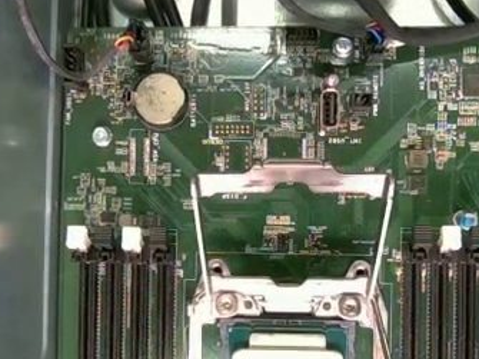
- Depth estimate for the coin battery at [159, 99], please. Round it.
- 22 cm
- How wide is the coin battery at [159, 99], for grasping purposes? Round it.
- 2 cm
